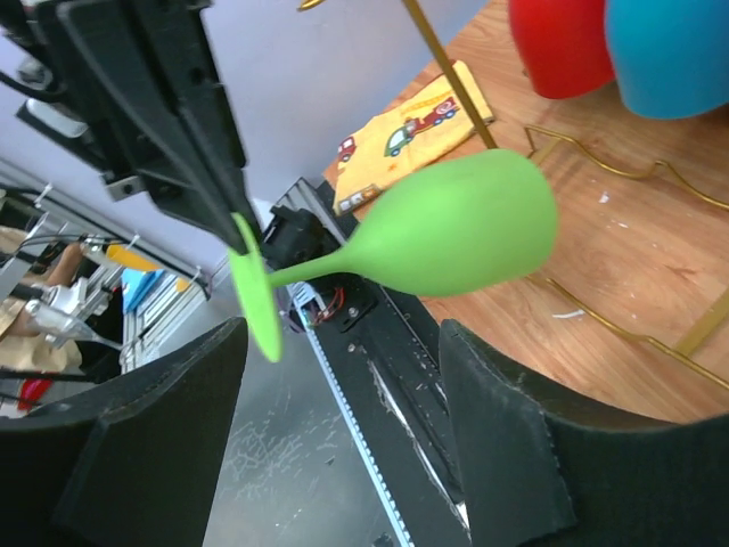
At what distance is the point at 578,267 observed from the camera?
1.487ft

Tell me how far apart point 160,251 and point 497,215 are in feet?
2.557

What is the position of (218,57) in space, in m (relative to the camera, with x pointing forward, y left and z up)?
(0.723, 0.235, 0.350)

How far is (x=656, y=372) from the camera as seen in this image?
36.7 centimetres

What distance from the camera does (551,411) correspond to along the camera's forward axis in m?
0.072

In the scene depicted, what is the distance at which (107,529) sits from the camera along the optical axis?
0.070 m

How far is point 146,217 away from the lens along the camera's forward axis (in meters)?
0.816

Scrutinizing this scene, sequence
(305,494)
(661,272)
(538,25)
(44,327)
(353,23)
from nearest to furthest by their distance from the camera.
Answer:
(538,25)
(661,272)
(305,494)
(353,23)
(44,327)

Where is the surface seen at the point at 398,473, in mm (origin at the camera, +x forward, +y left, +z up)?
(463, -39, -213)

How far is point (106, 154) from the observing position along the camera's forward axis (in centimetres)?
22.6

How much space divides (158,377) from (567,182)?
519 mm

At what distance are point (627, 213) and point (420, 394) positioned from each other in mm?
287

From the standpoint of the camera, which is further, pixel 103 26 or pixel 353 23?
pixel 353 23

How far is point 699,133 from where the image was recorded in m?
0.441

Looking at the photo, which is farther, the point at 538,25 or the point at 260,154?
the point at 260,154

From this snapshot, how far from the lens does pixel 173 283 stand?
103.9cm

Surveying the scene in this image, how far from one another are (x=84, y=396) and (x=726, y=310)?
44.5 cm

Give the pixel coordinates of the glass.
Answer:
(456,228)
